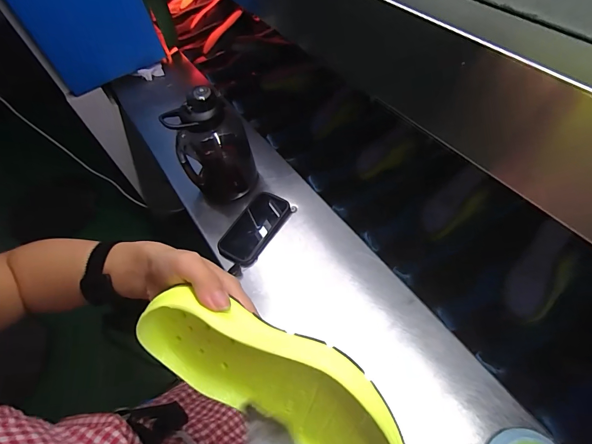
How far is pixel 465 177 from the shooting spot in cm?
71.1

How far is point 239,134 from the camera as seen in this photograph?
2.472ft

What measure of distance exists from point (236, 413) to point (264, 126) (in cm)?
71.3

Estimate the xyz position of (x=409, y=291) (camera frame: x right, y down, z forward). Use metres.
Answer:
(0.187, 0.115, 0.578)

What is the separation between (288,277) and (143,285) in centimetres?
33.2

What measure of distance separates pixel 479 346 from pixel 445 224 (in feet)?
0.753

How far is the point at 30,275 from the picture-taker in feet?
1.163

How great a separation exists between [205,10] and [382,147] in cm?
102.5

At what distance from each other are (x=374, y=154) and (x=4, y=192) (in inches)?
89.55

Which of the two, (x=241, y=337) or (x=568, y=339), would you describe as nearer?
(x=241, y=337)

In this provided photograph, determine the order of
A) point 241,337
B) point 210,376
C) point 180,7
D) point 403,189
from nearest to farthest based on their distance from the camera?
point 241,337 → point 210,376 → point 403,189 → point 180,7

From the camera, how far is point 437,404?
0.477m

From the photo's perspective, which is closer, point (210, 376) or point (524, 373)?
point (210, 376)

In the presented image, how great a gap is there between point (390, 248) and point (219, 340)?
0.484 metres

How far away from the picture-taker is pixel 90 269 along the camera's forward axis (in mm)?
330

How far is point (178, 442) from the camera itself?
37.7cm

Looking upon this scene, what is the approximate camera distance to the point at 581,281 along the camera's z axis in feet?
1.954

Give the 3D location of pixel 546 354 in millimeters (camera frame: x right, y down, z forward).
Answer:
(394, 209, 550)

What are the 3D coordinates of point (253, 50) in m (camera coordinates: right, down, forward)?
(-0.133, -0.535, 1.090)

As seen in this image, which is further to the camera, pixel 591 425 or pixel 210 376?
pixel 591 425

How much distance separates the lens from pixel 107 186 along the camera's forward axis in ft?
7.272

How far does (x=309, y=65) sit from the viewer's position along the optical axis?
96.9cm

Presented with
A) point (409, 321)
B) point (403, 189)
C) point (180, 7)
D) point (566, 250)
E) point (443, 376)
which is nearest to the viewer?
point (443, 376)
